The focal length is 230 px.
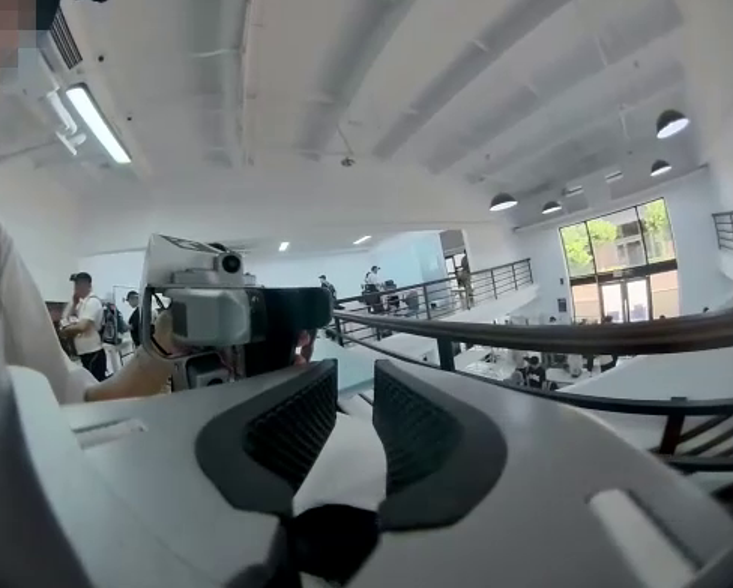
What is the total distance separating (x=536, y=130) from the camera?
10.251ft

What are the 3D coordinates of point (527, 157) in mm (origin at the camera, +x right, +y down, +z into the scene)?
(3784, -2966, 3993)

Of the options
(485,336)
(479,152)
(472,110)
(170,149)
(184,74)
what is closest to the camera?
(485,336)

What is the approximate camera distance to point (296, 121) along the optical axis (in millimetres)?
2562

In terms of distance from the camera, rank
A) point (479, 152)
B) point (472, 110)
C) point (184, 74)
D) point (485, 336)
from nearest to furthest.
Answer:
point (485, 336)
point (184, 74)
point (472, 110)
point (479, 152)

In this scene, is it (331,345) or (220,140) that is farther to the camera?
(220,140)

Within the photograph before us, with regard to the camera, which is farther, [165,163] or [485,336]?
[165,163]

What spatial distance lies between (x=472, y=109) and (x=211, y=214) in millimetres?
4652

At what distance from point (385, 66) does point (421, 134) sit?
1672mm

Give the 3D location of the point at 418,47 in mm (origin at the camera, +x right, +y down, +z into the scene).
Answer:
(634, -2724, 1624)

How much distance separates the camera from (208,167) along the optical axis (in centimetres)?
289.2

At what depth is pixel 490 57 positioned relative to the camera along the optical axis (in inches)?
67.28

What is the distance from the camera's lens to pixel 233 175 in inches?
121.64

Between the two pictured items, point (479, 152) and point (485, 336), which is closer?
point (485, 336)

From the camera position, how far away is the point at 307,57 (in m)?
1.569

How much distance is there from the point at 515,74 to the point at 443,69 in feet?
3.763

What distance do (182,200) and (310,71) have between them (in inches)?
111.21

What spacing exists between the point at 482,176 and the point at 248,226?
5.450 m

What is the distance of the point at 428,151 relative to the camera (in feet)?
12.940

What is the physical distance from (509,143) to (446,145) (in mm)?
1425

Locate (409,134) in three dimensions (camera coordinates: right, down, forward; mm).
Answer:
(795, -2789, 3379)

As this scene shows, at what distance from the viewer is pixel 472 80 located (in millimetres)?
2102

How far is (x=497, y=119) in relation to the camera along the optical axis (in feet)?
9.842
